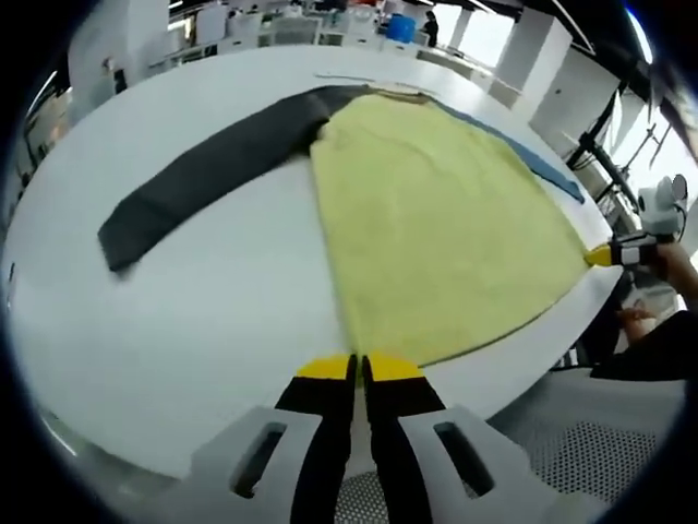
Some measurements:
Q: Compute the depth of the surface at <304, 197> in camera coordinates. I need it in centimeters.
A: 17.8
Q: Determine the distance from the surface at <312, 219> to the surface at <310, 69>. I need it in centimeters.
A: 48.4
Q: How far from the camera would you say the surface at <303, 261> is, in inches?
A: 5.8
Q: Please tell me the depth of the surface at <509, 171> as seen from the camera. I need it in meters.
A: 0.271
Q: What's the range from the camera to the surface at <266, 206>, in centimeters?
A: 16.7
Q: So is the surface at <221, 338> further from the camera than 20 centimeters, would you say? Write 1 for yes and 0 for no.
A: 0
